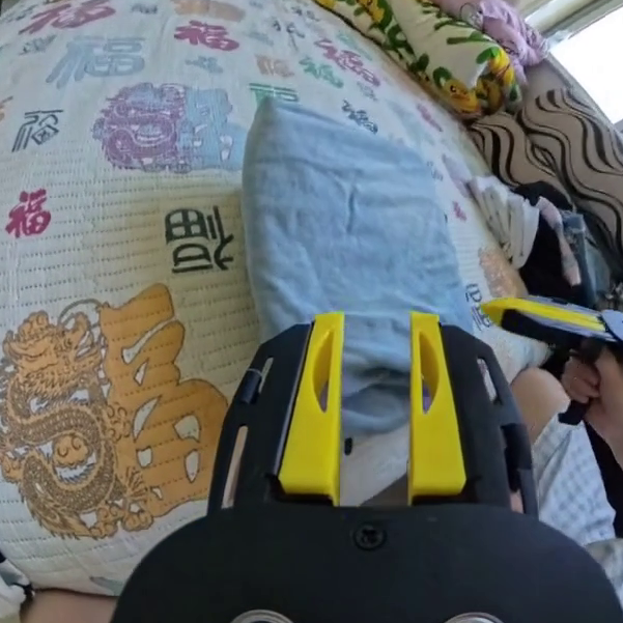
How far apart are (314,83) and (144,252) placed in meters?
0.493

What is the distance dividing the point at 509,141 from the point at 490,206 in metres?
0.595

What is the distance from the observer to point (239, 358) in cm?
26.1

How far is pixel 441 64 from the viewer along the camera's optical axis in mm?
822

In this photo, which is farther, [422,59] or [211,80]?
[422,59]

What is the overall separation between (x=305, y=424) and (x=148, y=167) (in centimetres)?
32.5

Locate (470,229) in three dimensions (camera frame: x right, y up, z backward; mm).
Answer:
(353, 189, -574)

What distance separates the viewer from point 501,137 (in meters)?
0.916

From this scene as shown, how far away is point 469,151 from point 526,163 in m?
0.264

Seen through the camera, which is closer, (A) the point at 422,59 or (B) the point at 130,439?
(B) the point at 130,439

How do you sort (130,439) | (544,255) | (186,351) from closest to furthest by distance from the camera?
(130,439), (186,351), (544,255)

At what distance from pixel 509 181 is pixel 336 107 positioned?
860 millimetres

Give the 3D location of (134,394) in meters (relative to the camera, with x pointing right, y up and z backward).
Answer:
(-0.145, -0.064, -0.210)

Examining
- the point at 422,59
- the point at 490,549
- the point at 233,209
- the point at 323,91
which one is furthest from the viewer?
the point at 422,59

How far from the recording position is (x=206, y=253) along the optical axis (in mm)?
281

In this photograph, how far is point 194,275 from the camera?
0.269 meters

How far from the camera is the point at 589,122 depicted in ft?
2.120

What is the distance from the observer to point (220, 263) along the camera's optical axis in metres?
0.284

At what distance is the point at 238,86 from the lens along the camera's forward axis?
1.263 ft

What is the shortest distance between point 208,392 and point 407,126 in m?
0.742

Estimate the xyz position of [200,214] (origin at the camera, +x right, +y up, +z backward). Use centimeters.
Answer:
(-11.9, 10.0, -29.0)

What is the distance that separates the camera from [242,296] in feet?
0.930
